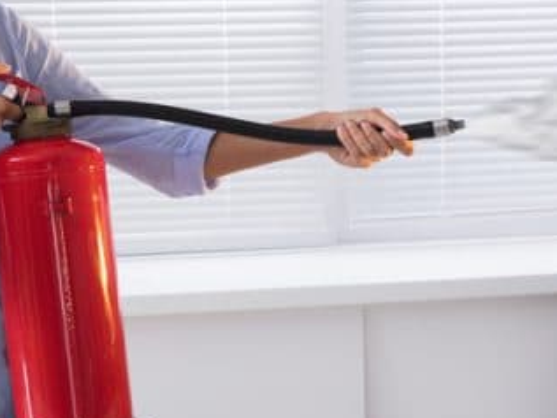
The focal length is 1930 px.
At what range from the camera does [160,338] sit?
127 inches

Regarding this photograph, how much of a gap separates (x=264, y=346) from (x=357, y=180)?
17.8 inches

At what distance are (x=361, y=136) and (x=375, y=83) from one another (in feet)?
4.47

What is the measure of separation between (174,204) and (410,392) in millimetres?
558

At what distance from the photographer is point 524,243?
11.9ft

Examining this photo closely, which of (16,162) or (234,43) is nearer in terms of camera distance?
(16,162)

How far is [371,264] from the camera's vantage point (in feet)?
11.2

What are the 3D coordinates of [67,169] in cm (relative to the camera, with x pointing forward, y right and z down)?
(207, -22, -4)

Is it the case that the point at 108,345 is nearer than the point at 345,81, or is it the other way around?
the point at 108,345

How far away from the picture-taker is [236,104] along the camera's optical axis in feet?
11.5

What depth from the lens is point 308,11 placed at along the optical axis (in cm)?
352

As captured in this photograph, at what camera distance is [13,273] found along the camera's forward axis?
207cm

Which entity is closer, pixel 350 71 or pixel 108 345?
pixel 108 345

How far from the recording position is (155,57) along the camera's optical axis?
3.47 meters

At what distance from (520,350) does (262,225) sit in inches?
21.2

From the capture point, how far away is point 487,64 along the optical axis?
3.59m

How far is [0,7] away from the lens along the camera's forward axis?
231cm

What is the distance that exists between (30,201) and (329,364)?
4.35 ft

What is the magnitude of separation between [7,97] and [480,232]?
1.69 metres

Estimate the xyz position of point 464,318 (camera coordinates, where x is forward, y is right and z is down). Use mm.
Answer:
(3347, 325, 192)

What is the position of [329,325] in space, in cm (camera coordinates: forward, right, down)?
(329, 9, 20)
